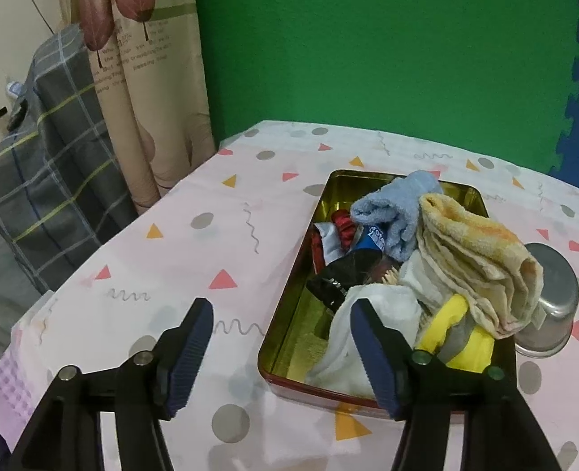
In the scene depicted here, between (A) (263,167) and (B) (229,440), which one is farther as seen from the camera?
(A) (263,167)

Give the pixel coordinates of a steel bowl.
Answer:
(551,300)

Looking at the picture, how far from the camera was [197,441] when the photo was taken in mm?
157

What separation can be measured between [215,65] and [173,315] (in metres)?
0.58

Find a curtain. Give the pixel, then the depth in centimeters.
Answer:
(140, 76), 34.8 centimeters

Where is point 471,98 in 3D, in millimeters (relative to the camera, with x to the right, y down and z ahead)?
(310, -229, 351)

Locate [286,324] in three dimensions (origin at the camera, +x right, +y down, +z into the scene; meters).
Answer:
(-0.002, 0.070, 0.210)

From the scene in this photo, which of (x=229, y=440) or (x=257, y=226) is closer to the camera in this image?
(x=229, y=440)

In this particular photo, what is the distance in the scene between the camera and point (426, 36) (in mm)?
324

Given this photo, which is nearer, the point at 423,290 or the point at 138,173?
the point at 423,290

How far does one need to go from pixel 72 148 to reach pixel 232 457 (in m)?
0.73

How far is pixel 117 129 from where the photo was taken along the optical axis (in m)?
0.40

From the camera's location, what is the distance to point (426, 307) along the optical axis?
184 millimetres

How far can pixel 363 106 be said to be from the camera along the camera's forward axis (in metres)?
0.47

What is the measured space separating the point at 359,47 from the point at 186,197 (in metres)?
0.39

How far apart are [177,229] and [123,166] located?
0.24 meters

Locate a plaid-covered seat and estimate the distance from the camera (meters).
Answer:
(50, 179), 0.452 meters

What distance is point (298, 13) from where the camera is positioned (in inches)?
15.54

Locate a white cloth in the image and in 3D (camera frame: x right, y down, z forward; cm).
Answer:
[385, 309], at (5.7, 4.4, 15.3)

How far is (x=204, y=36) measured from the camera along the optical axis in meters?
0.51

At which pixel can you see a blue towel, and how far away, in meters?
[394, 206], 0.198 meters

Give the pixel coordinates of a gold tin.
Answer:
(296, 287)

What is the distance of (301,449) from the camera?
0.495 ft
